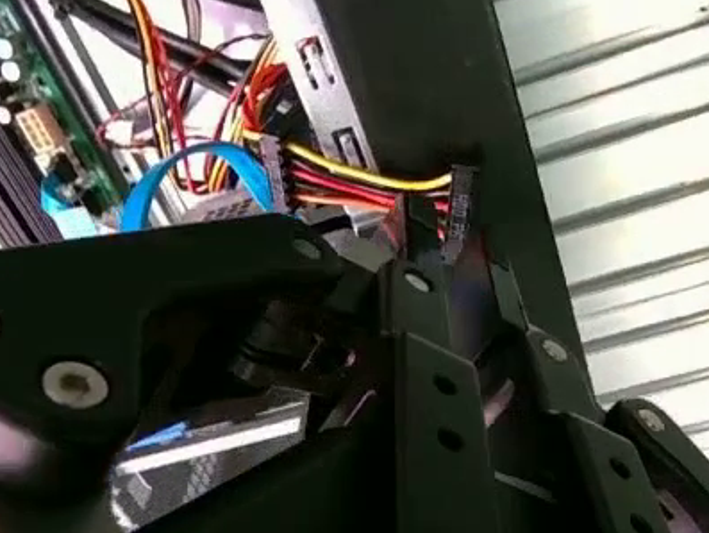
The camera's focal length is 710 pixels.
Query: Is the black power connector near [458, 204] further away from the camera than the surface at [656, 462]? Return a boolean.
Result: true
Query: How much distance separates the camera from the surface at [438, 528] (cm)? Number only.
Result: 6.9
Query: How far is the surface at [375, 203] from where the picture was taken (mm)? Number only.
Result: 174
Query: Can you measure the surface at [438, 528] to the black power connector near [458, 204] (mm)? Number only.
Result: 100
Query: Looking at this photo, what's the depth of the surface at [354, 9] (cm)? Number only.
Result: 15.6
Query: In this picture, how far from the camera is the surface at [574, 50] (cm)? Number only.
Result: 32.2
